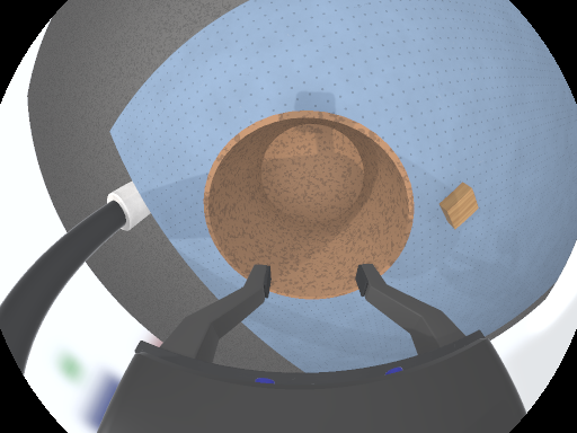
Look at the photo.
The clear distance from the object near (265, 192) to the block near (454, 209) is 11.6 cm.
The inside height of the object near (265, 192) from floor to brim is 11.3 cm.
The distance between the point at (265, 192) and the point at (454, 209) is 25.1 cm.
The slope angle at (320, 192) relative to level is 0°.
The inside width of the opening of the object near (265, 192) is 13.4 cm.
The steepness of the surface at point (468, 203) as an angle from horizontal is 1°.
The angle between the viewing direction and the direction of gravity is 30°.
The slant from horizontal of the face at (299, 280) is 89°.
